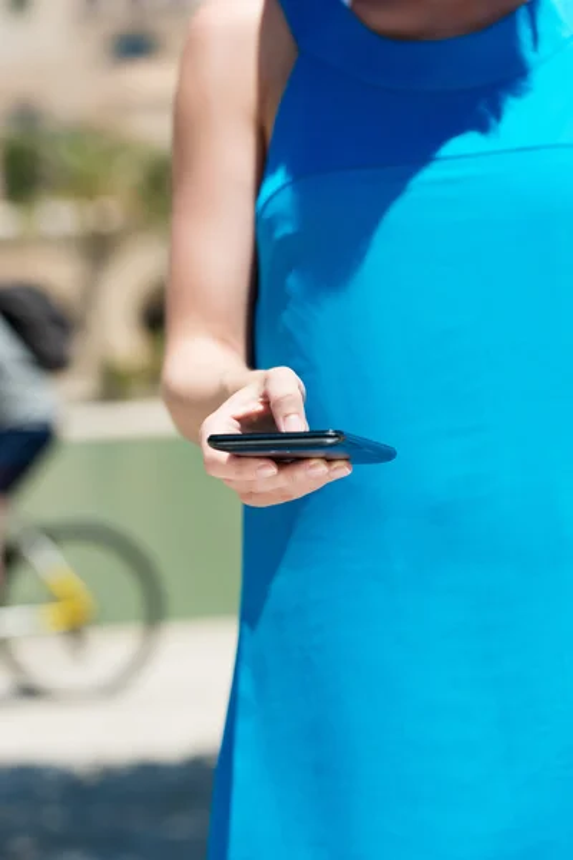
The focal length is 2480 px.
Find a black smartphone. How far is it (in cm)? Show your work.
Pixel: (304, 446)
Edges: (208, 442), (396, 452)
Size in the image = sqrt((396 - 208)^2 + (452 - 442)^2) = 188 px
Real size ≈ 13.0 cm
Distance from the camera = focal length * real size / size in the image = 2480 * 13.0 / 188 = 171.5 cm
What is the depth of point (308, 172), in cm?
187.4
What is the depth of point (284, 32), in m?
1.946
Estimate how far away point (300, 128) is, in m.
1.891
